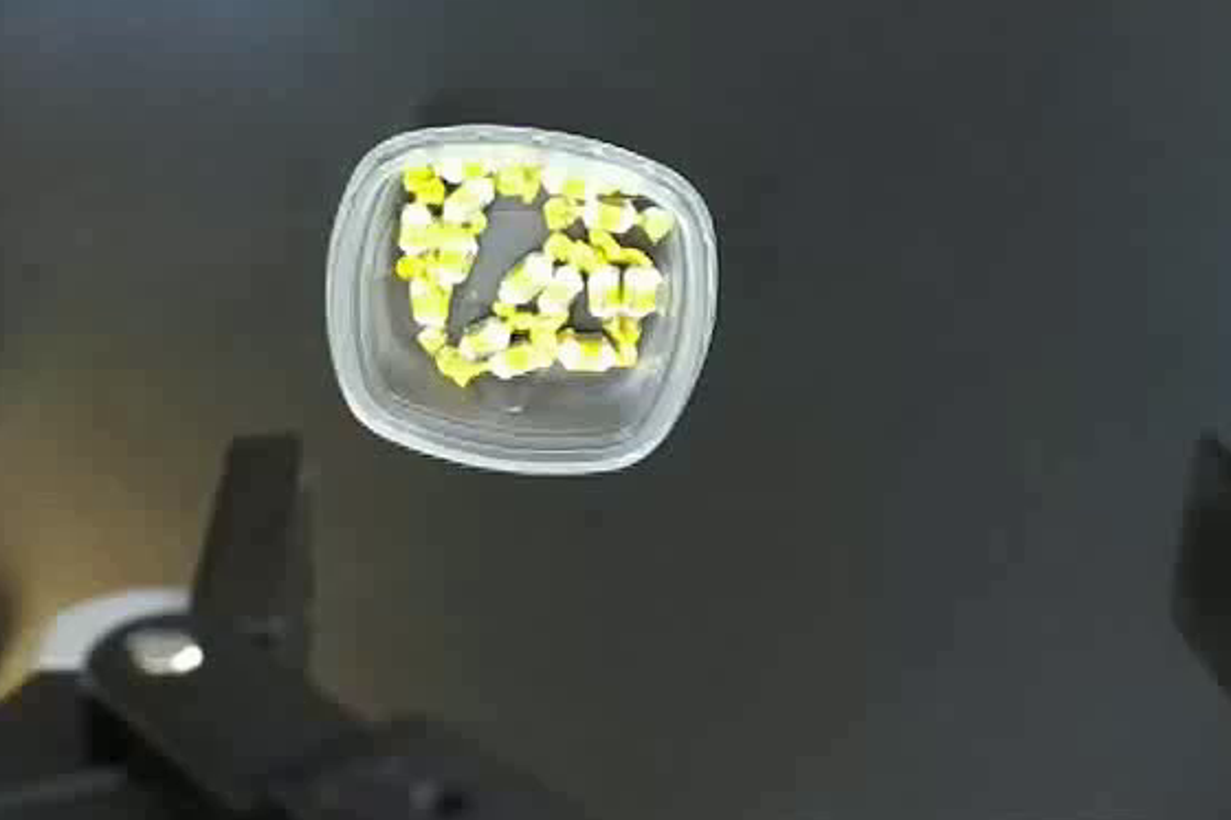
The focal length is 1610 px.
Q: Ignore everything else; how wide is the lunchbox located at (517,412)?
A: ~18cm
Q: Estimate the distance from the camera to the lunchbox located at (517,412).
A: ~80cm
